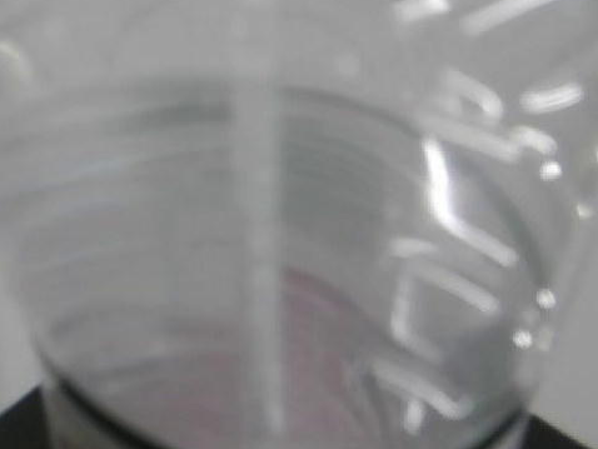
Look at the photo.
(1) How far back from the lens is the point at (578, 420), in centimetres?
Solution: 39.5 cm
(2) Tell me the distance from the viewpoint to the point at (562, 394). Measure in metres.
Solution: 0.401 m
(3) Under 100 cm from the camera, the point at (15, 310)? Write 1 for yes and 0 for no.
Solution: 1
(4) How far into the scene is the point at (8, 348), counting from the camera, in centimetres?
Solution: 50.6 cm
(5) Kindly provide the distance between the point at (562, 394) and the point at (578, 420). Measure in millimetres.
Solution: 17 mm
